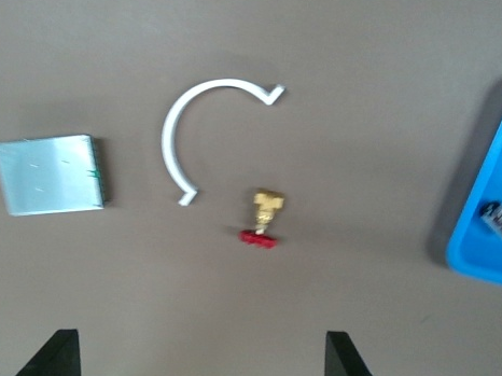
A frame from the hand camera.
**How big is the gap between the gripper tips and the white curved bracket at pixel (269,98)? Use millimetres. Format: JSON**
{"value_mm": 397}

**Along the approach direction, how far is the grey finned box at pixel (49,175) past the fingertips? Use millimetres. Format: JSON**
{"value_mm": 385}

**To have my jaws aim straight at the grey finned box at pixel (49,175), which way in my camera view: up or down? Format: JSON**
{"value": "up"}

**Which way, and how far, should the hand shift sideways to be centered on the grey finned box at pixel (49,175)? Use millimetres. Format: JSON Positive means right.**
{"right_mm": -225}

